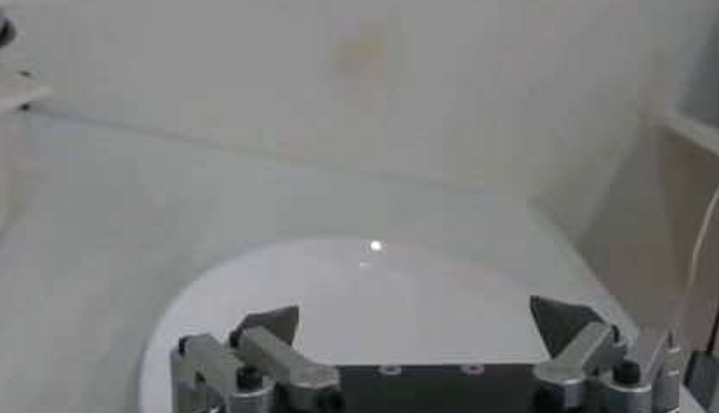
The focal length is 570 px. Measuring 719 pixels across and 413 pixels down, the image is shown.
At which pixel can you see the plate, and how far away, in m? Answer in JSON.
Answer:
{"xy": [355, 285], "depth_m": 0.456}

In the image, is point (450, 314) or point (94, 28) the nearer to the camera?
point (450, 314)

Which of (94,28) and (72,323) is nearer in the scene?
(72,323)

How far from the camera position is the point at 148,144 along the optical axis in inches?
25.50

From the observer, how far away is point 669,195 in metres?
0.76

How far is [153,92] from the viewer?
0.66 meters

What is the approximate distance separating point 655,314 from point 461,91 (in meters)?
0.46

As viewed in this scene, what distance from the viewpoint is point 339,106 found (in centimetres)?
68.3

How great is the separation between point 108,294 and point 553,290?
38.1cm

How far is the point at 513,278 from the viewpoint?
54.1 centimetres

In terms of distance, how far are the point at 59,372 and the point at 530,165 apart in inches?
22.62

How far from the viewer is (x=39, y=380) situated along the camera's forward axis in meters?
0.33

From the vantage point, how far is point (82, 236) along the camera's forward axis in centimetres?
46.2

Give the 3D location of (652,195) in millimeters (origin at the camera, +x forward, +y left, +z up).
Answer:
(759, -401, 15)

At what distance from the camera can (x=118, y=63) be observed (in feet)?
2.13

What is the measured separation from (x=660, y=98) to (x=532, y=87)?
17.4 centimetres

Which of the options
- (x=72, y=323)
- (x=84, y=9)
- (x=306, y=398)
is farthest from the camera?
(x=84, y=9)

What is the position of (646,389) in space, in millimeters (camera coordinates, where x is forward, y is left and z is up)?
(151, -77, -49)
